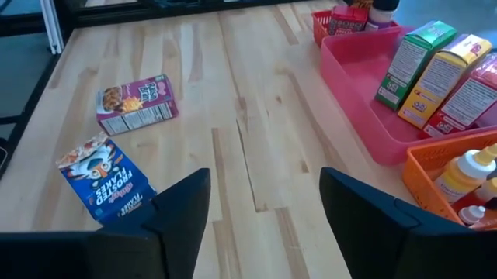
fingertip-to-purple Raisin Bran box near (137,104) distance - 14.0 inches
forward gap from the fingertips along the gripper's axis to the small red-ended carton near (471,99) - 8.4 inches
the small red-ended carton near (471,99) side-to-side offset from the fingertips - 10.6 inches to the right
